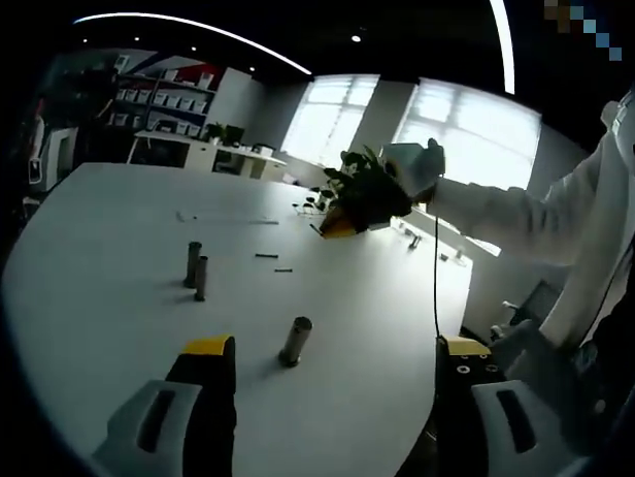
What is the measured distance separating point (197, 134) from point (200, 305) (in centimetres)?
554.3

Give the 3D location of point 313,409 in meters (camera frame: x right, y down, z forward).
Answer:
(-0.007, 0.174, 0.173)

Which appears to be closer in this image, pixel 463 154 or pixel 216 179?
pixel 216 179

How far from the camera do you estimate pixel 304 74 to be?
12.971 ft

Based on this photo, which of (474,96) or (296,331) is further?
(474,96)

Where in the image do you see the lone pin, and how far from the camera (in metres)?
(294, 340), 0.208 metres

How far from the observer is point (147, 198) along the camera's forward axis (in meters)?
0.452

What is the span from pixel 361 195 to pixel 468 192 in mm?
166

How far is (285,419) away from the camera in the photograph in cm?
15.3

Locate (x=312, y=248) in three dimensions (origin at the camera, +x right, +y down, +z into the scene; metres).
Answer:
(-0.012, 0.025, 0.565)

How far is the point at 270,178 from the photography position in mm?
3397

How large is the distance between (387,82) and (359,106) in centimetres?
66.8

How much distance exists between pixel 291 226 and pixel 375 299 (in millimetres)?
348

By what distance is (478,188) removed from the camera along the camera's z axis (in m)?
0.258

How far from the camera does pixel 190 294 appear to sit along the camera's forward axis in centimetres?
25.7

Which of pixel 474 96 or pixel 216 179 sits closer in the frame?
pixel 216 179

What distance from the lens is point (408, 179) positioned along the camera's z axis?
0.240m

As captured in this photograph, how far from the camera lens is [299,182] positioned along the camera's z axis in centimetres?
390.1
